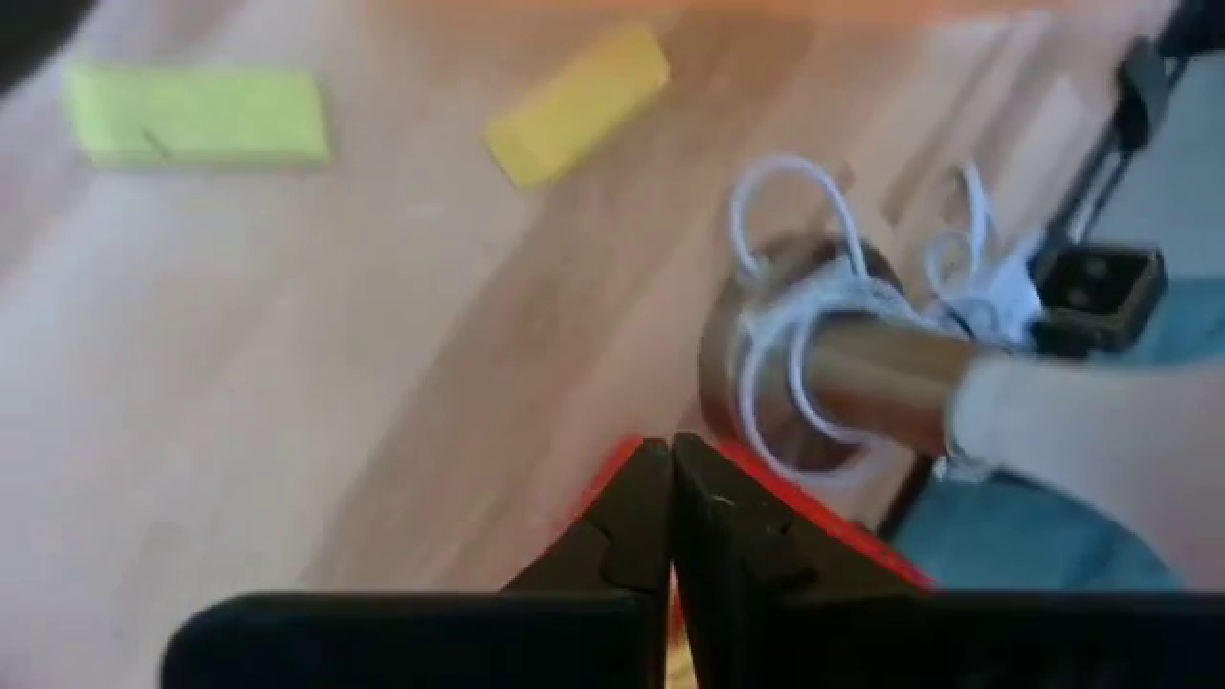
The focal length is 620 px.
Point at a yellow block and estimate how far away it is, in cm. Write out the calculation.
Position in the image: (542, 136)
Edges: (558, 76), (604, 137)
Apparent span = √((604 - 558)² + (137 - 76)²) = 76 px
Real span ≈ 2.2 cm
Distance from the camera = focal length × real span / apparent span = 620 × 2.2 / 76 = 17.9 cm
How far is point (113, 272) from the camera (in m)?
0.14
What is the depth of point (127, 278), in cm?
14.4
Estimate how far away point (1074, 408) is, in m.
0.15
